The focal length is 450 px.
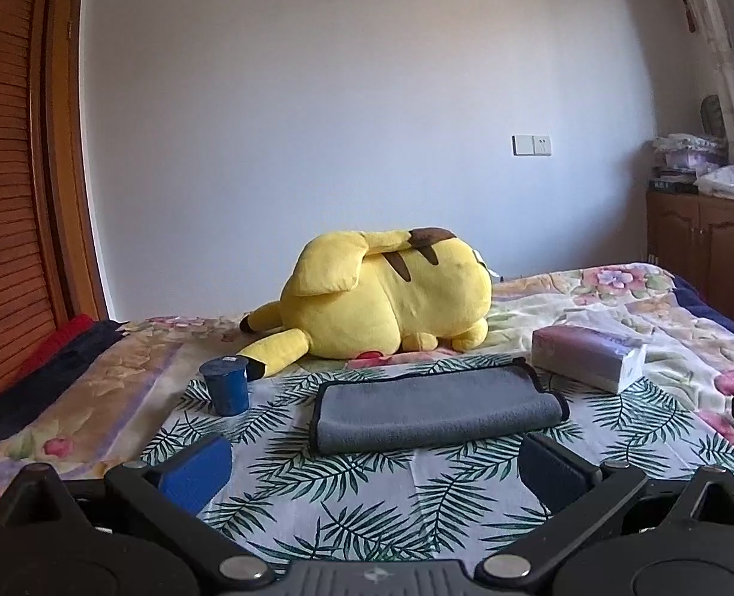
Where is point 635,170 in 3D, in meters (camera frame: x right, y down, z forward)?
(1.140, -0.572, 1.617)

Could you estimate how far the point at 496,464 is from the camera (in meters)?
0.391

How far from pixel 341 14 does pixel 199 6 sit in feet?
1.908

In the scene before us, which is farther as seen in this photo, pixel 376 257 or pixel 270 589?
pixel 376 257

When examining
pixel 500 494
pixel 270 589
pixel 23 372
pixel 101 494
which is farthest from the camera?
pixel 23 372

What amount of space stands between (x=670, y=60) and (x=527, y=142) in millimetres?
916

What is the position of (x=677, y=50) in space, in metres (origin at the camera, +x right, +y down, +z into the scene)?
(1.423, -1.200, 1.467)

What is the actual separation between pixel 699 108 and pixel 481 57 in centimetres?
111.0

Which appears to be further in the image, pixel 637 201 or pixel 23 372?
pixel 637 201

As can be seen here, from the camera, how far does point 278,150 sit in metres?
1.603

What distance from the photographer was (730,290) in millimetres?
1167

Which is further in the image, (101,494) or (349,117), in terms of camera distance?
(349,117)

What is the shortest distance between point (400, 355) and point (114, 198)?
4.976ft

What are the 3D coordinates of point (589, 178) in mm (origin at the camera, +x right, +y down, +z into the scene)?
(906, -506, 1632)

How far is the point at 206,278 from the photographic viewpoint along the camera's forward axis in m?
1.717

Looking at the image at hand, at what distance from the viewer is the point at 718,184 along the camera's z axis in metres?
1.176

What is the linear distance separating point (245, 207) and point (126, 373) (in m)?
1.093

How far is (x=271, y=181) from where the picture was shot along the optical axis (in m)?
1.631

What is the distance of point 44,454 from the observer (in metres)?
0.429

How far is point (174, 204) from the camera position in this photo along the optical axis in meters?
1.640

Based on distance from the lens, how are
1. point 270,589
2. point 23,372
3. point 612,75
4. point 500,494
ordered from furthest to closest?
1. point 612,75
2. point 23,372
3. point 500,494
4. point 270,589

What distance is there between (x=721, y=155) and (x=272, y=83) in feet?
5.882

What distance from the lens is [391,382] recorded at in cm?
58.0
